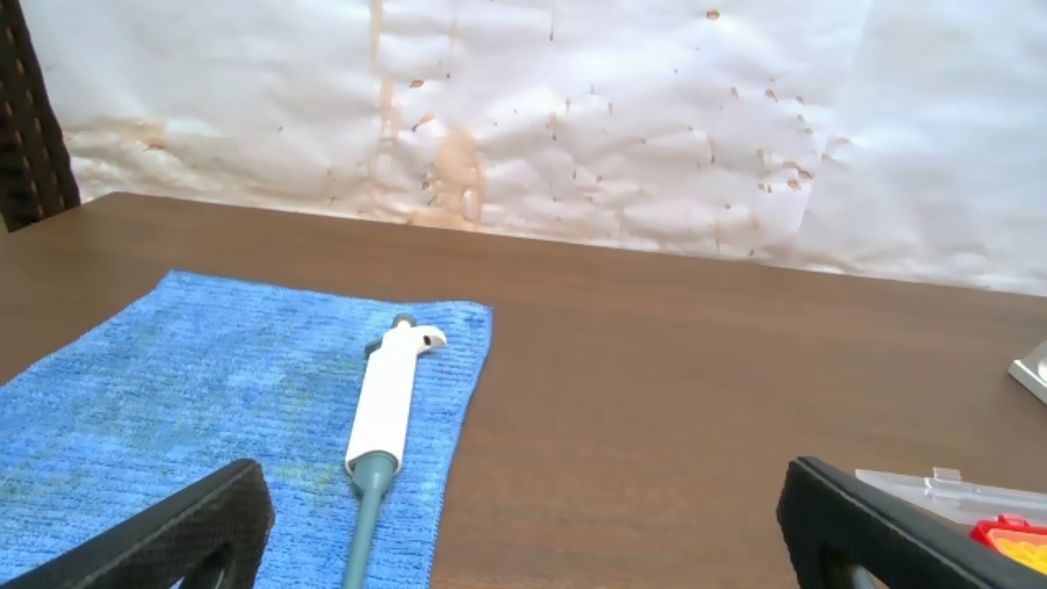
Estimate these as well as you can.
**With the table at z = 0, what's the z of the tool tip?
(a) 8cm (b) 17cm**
b

